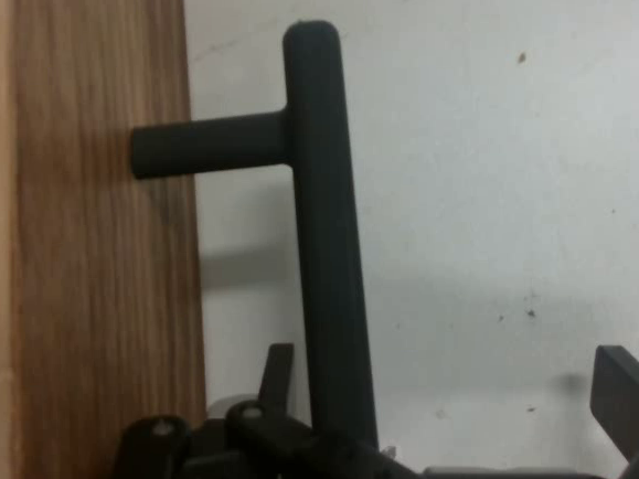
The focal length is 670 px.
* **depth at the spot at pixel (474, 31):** 0.243 metres
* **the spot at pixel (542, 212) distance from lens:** 0.228 metres
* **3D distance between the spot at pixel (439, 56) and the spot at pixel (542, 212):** 0.068 metres
